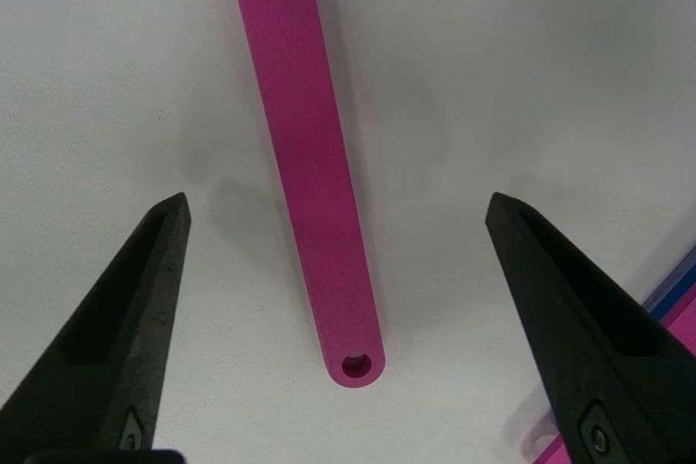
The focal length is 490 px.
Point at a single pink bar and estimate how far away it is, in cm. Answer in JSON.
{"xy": [310, 173], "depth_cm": 12.9}
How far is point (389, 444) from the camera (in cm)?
16.6
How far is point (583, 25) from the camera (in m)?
0.13
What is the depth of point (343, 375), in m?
0.15
